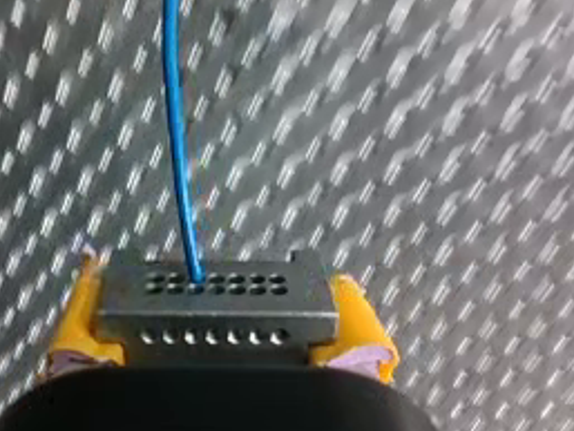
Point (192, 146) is 0.000 m above the tabletop.
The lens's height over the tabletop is 0.229 m.
